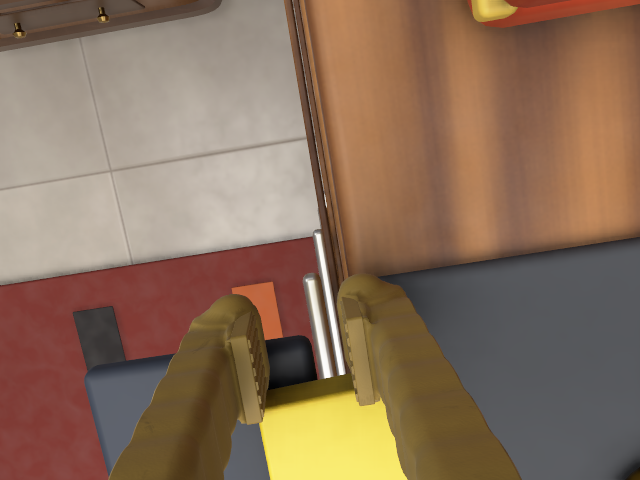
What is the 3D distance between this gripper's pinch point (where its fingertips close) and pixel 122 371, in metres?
0.081

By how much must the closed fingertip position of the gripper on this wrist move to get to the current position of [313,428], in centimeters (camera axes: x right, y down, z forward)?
(0.4, 3.5, -0.5)

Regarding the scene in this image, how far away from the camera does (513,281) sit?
23.6 cm

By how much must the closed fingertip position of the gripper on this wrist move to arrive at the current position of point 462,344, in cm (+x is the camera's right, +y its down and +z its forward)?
(6.7, 0.5, 1.2)

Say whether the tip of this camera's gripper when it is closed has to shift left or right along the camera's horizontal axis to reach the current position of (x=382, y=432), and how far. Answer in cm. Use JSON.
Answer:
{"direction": "right", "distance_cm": 3.2}

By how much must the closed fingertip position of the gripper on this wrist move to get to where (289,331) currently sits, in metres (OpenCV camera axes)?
(-0.059, 0.158, 1.004)

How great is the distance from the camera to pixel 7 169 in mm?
1200

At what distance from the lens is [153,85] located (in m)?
1.159

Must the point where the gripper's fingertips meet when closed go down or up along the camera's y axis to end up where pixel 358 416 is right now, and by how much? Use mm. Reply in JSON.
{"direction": "down", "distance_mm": 31}

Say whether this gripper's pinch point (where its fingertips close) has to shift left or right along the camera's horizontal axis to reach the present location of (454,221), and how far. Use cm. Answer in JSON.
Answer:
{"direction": "right", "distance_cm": 6.3}

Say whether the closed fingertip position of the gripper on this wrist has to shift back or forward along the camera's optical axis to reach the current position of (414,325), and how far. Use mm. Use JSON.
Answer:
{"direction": "back", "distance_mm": 47}

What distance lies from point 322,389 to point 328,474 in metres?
0.034

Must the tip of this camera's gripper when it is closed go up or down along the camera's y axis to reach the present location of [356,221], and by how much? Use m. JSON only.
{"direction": "up", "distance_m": 0.047}

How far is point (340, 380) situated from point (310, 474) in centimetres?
3.9

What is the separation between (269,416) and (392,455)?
2.09 inches

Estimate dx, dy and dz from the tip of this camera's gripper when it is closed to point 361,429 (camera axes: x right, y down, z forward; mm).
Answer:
(23, 36, -2)

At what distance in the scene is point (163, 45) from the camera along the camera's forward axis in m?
1.143

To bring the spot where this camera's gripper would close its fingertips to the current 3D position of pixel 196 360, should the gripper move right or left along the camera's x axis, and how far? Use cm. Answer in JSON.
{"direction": "left", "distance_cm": 3.3}

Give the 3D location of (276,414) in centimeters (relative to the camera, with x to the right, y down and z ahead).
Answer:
(-1.7, 6.8, 22.3)

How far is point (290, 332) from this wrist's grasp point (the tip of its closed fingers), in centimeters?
101.9
